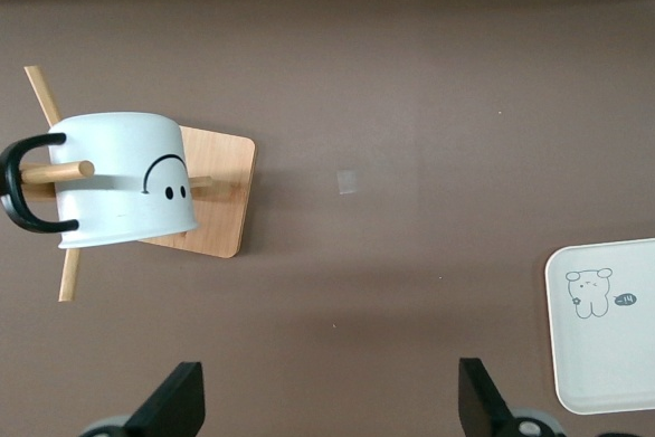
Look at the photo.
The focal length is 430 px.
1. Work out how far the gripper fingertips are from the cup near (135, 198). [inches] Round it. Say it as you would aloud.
Eight inches.
